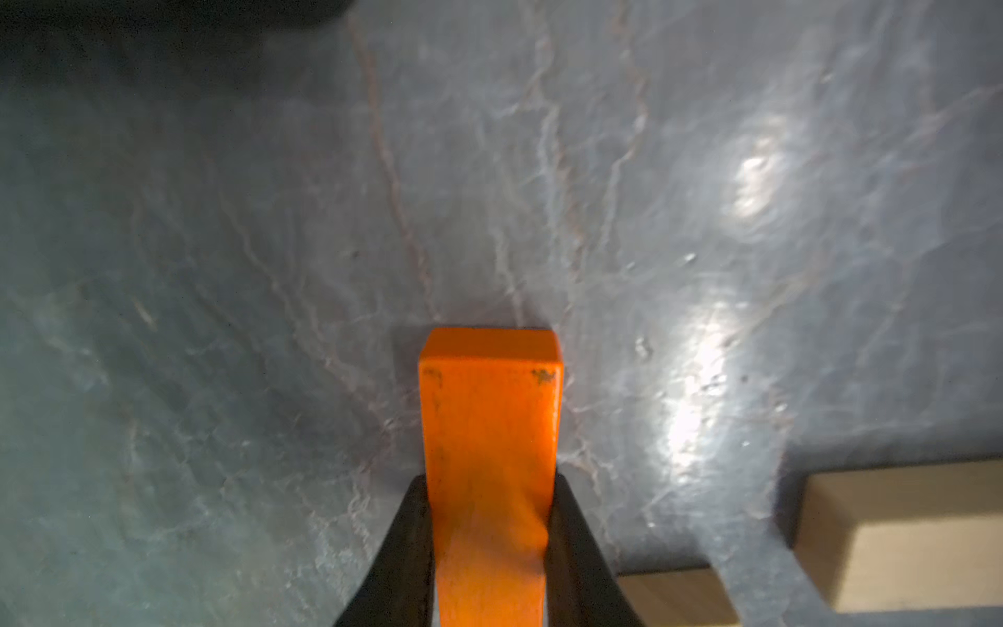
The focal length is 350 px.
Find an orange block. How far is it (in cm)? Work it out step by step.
Pixel: (489, 373)
Edges: (427, 477), (554, 477)
Apparent span = 554 - 427 = 127 px
Physical span ≈ 2.8 cm
Depth = focal length · physical span / apparent span = 350 · 2.8 / 127 = 7.7 cm
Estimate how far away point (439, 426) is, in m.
0.075
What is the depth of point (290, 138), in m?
0.071
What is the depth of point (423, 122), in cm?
6.8
